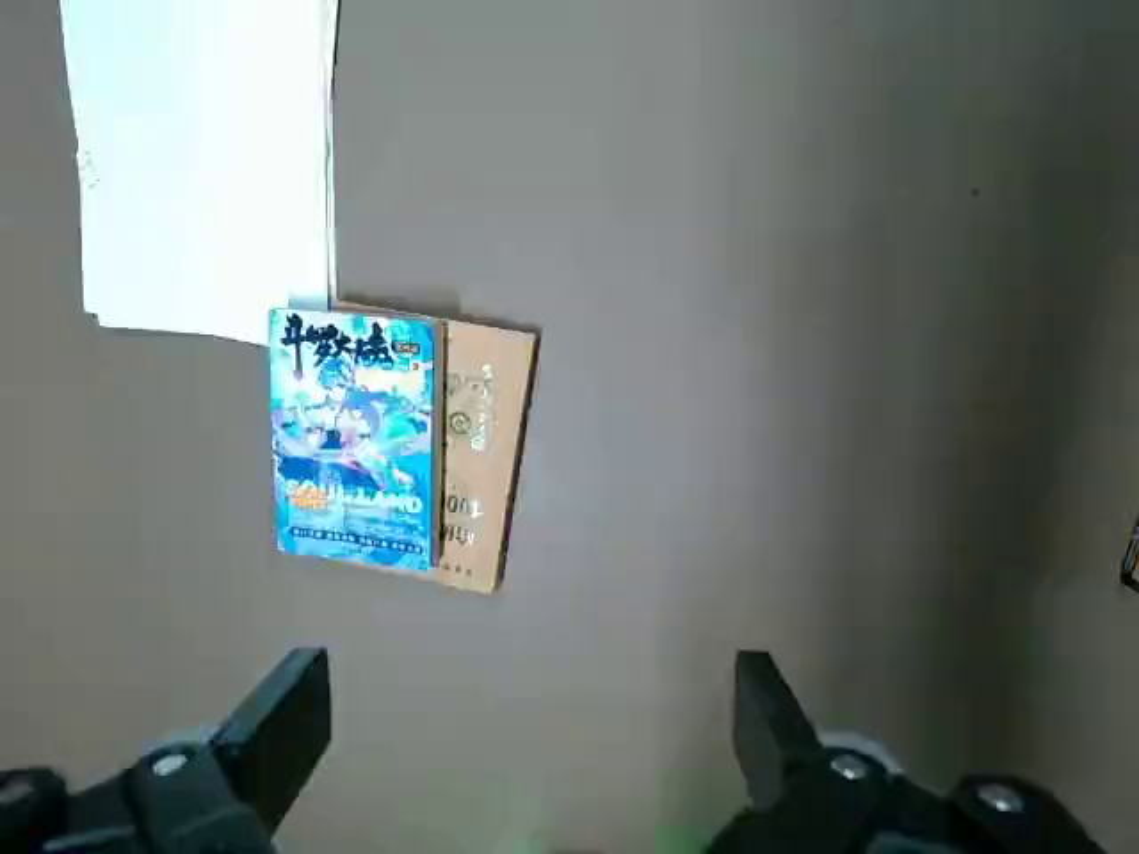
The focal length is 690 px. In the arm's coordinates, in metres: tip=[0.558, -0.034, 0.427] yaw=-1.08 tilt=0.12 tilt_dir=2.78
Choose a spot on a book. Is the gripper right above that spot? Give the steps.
Book: at (353, 378)
Spot straight below the gripper: (619, 391)
Error right in the picture ≈ -0.212 m
Error up in the picture ≈ 0.015 m
Picture right, in the arm's axes = (cos(yaw), sin(yaw)) = (cos(-1.08), sin(-1.08)) = (0.471, -0.882)
Picture up, in the arm's axes = (-sin(yaw), cos(yaw)) = (0.882, 0.471)
Move = error right × picture right + error up × picture up = -0.212 × (0.471, -0.882) + 0.015 × (0.882, 0.471) = (-0.087, 0.194) m
New position = tip + move = (0.558, -0.034) + (-0.087, 0.194) = (0.471, 0.160) m
Distance to move = √((-0.087)² + 0.194²) = 0.213 m
Lined up (within 0.02 m)? 0.213 ≥ 0.02, so no
